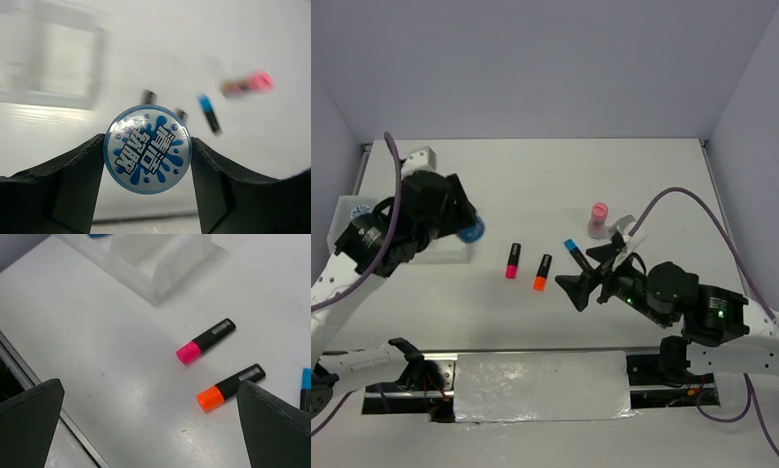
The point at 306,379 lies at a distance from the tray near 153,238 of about 388 millimeters.
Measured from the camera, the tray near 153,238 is 608 millimeters away.
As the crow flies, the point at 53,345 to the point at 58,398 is 434 millimeters.
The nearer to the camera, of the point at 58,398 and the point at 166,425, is the point at 58,398.
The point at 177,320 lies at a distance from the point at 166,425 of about 182 millimeters.
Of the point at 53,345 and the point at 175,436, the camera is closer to the point at 175,436.
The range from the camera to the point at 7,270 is 694 millimeters.
